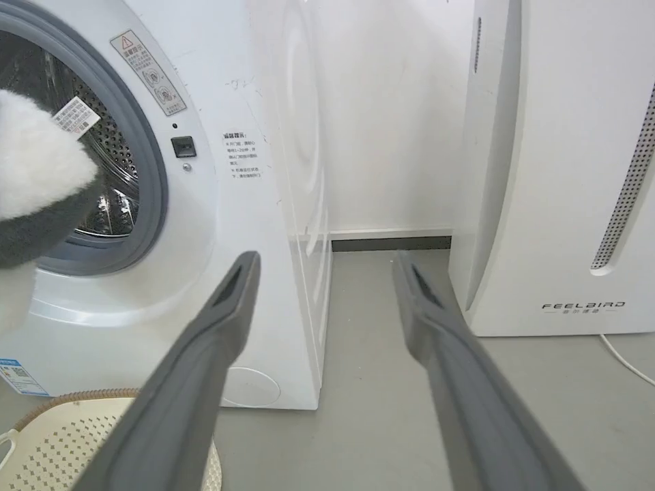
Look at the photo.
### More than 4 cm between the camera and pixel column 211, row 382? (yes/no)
Yes

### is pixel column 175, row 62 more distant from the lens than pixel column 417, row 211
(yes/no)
No

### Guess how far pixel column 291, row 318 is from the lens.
About 45.7 cm

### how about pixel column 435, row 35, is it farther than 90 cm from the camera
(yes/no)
No

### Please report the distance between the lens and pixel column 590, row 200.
About 49.2 cm

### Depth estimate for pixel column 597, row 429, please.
About 53.6 cm

